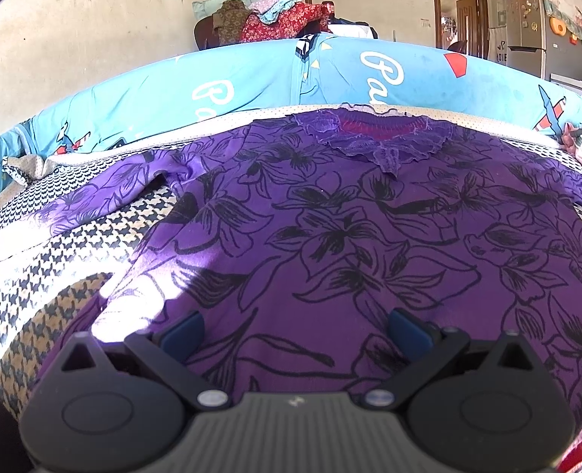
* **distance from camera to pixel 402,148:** 13.4 inches.
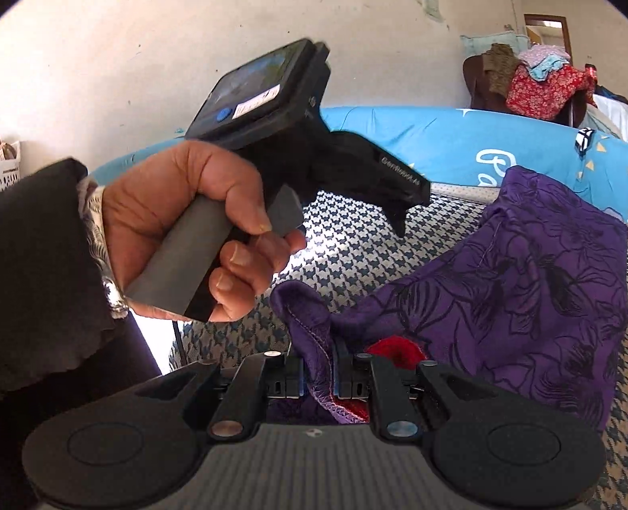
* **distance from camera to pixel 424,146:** 21.7 inches.
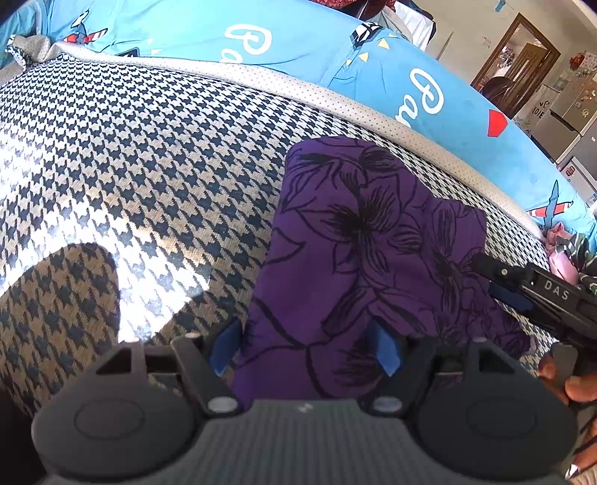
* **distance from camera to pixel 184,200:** 9.7 inches.
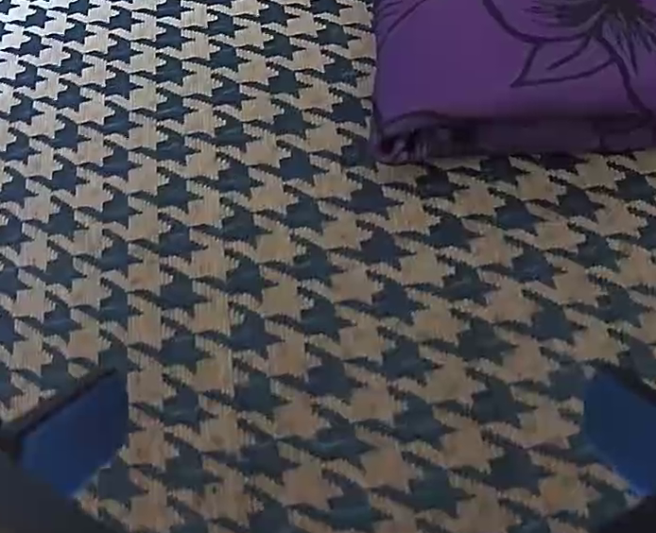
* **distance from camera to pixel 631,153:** 10.6 inches.
